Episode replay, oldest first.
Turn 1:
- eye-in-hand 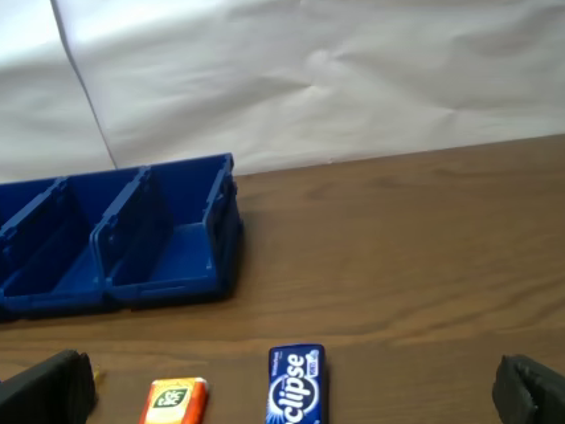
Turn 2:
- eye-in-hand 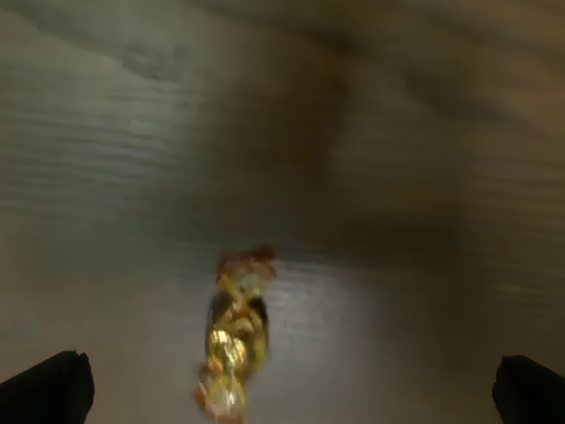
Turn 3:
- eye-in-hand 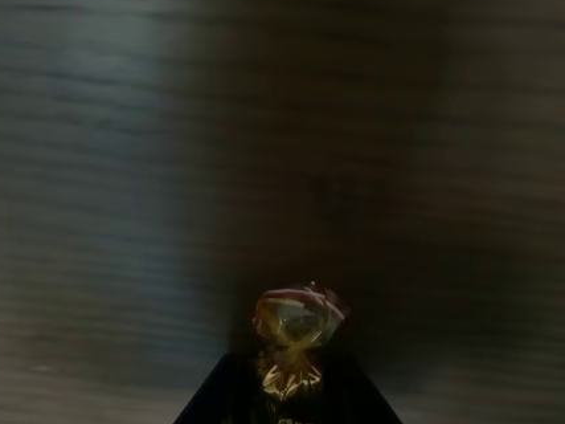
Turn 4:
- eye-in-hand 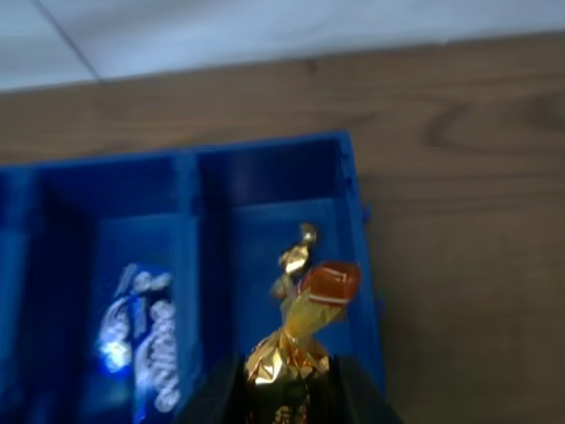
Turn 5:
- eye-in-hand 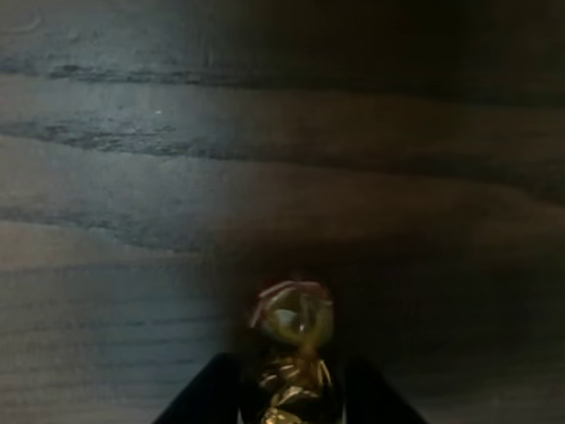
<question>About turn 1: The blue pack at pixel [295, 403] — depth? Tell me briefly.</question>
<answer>I'd say 25.1 centimetres.</answer>
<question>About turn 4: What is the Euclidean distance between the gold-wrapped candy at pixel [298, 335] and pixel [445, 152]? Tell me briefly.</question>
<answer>roughly 29.6 centimetres</answer>
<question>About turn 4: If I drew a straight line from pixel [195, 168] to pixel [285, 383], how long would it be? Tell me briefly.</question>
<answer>My estimate is 19.5 centimetres.</answer>
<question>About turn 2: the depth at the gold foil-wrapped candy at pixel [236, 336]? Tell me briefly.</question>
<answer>Its depth is about 13.7 centimetres.</answer>
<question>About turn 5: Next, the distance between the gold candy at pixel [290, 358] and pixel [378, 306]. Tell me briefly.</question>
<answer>It's about 2.3 centimetres.</answer>
